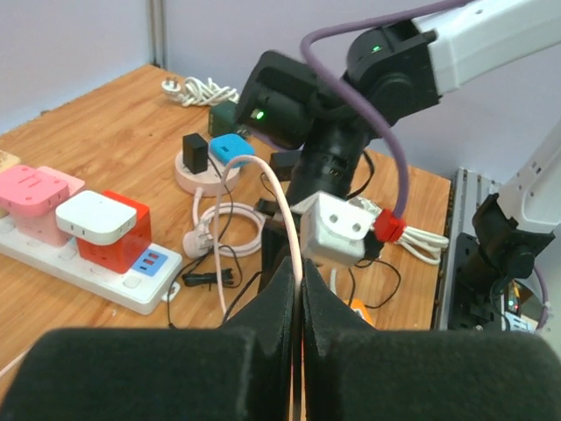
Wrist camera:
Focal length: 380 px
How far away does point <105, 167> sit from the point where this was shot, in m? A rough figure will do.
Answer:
0.60
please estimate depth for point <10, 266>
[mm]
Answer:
455
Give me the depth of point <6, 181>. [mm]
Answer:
400
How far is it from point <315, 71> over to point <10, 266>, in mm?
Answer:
413
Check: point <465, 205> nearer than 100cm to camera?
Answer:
Yes
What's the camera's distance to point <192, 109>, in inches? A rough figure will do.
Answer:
30
